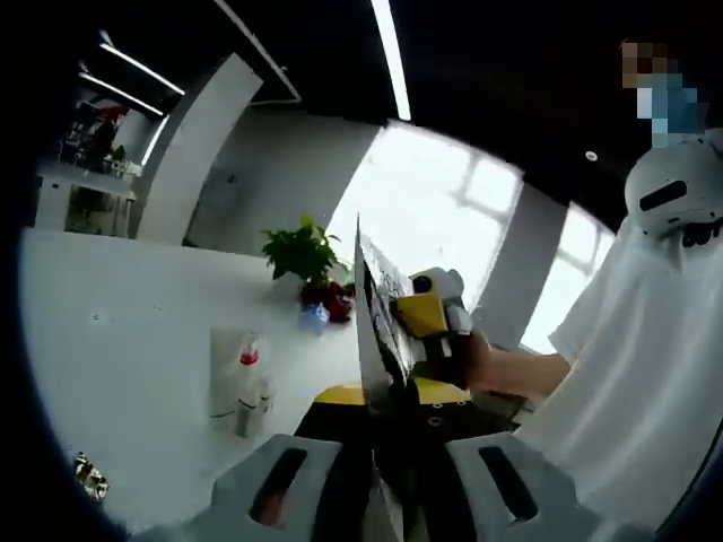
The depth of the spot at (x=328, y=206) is 2.41 metres.
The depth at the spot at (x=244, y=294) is 0.81 metres.
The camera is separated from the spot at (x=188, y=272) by 0.67 metres.
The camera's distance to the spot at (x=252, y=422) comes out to 0.27 metres.
